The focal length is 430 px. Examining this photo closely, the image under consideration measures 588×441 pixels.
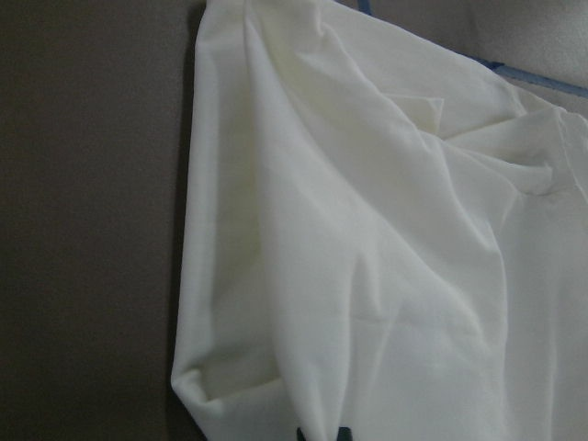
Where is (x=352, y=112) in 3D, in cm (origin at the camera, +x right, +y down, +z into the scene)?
(3.0, -5.7, 22.2)

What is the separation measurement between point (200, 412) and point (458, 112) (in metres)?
0.239

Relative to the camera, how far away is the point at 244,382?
0.574ft

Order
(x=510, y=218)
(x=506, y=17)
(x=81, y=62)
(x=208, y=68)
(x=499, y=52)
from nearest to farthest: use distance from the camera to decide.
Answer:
(x=81, y=62)
(x=208, y=68)
(x=510, y=218)
(x=499, y=52)
(x=506, y=17)

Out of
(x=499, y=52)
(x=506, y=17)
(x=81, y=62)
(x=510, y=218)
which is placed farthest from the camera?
(x=506, y=17)

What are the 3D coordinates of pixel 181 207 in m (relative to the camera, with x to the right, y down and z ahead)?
(-0.048, -0.007, 0.181)

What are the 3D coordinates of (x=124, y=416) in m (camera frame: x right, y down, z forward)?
(-0.060, 0.068, 0.150)

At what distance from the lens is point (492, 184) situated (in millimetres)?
285

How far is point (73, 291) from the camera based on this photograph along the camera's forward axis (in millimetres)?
152

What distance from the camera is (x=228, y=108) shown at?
20.1cm

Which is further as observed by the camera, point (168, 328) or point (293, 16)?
point (293, 16)

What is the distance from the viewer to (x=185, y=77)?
19.7cm

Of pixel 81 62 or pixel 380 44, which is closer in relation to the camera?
pixel 81 62

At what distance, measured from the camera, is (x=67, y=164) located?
163mm

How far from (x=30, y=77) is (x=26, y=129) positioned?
0.072 feet

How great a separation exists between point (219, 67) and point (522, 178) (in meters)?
0.224

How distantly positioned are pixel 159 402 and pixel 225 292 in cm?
4.8

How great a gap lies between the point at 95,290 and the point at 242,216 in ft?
0.221

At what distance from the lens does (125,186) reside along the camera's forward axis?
17.1cm

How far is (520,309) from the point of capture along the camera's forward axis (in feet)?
0.937

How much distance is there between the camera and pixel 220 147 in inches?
7.70

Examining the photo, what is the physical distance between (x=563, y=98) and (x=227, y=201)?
13.46 inches

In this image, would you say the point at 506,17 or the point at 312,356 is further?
the point at 506,17
